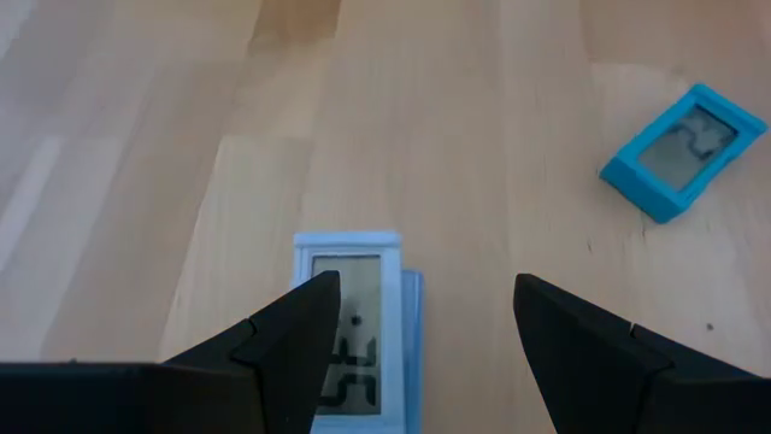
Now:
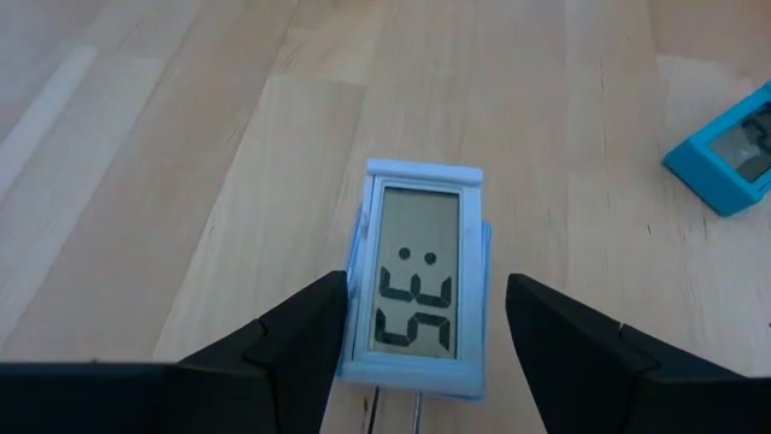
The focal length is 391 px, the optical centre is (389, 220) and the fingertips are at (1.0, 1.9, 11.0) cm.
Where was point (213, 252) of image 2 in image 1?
[183, 320]
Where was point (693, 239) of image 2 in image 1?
[632, 248]
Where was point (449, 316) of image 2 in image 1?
[375, 374]
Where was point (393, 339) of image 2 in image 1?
[326, 401]
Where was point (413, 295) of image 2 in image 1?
[342, 358]
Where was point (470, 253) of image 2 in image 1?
[390, 312]
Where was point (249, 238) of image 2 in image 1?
[214, 302]
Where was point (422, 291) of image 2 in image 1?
[349, 353]
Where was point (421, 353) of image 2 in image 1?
[350, 412]
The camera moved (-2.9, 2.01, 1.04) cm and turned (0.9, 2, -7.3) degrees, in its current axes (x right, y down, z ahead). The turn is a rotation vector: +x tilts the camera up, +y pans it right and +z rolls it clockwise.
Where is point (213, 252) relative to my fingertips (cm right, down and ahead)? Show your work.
Same point in image 1: (183, 320)
Lens distortion: small
Without the rotation = (183, 320) rotated by (-0.9, -2, 7.3) degrees = (153, 300)
Disparity in x = 153 - 213 = -60 px
Pixels from centre = 153 - 389 = -236 px
Depth = (focal length · move right - pixels from centre · move ahead) / disparity = (391 · (-2.9) - (-236) · 1.04) / (-60) = (-1133.9 - (-245.44)) / (-60) = -888.46 / (-60) = 14.8 cm
Right of the camera = (x - centre x) · depth / focal length = (213 - 389) · 14.8 / 391 = -6.7 cm
Down from the camera = (y - centre y) · depth / focal length = (252 - 220) · 14.8 / 391 = 1.2 cm
Offset = (right, down, depth) - fingertips = (-6.7, 1.2, 14.8) - (1.0, 1.9, 11.0) = (-7.7, -0.7, 3.8) cm
Would closing now pinch that exact spot? no
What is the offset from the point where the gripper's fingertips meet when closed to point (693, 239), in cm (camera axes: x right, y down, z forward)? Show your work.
Same point in image 1: (632, 248)
Lens distortion: small
Without the rotation = (632, 248) rotated by (-0.9, -2, 7.3) degrees = (608, 283)
Disparity in x = 608 - 693 = -85 px
Pixels from centre = 608 - 389 = 219 px
Depth = (focal length · move right - pixels from centre · move ahead) / disparity = (391 · (-2.9) - 219 · 1.04) / (-85) = (-1133.9 - 227.76) / (-85) = -1361.66 / (-85) = 16.0 cm
Right of the camera ≈ 12.6 cm
Down from the camera ≈ 0.8 cm
Offset = (right, down, depth) - fingertips = (12.6, 0.8, 16.0) - (1.0, 1.9, 11.0) = (11.6, -1.1, 5.0) cm
Would closing now pinch that exact spot? no
